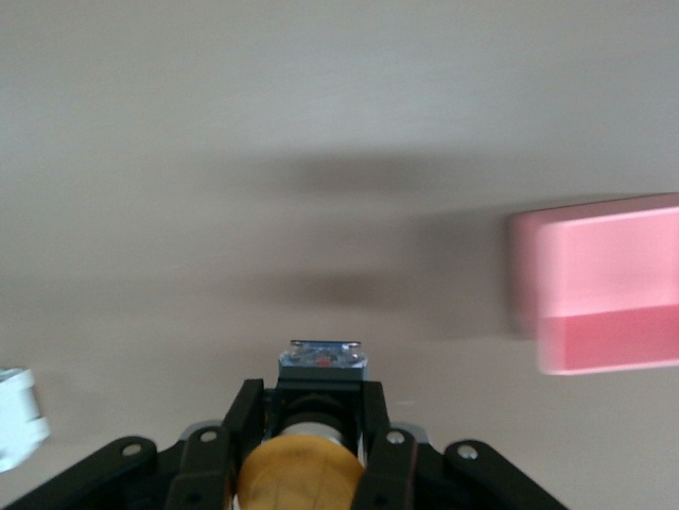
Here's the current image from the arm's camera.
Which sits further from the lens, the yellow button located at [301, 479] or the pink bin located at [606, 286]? The pink bin lies farther out.
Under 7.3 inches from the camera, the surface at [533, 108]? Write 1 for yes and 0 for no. 0
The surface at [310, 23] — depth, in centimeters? Estimated at 28.6 centimeters.
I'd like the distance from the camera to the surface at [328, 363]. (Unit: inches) About 6.4 inches.
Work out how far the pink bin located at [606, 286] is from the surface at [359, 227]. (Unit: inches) It comes to 8.1 inches.
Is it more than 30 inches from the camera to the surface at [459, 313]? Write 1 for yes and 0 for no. 0
